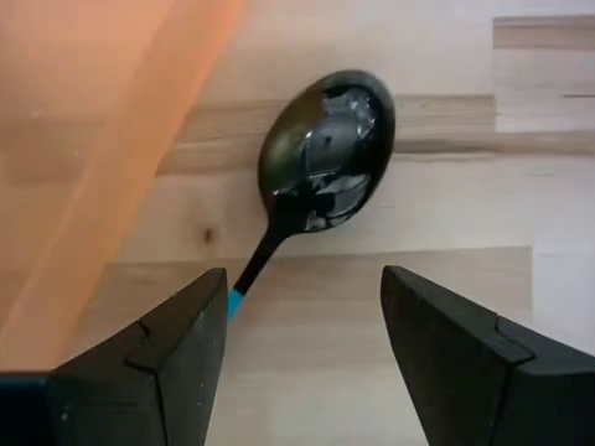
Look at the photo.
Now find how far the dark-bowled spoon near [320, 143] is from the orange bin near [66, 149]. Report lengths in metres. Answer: 0.093 m.
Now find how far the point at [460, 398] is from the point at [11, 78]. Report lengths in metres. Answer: 0.172 m.
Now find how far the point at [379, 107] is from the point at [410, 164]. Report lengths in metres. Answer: 0.028 m.
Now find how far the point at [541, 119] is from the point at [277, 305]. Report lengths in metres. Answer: 0.124 m.
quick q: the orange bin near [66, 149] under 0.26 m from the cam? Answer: Yes.
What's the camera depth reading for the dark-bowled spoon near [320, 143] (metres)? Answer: 0.135 m.
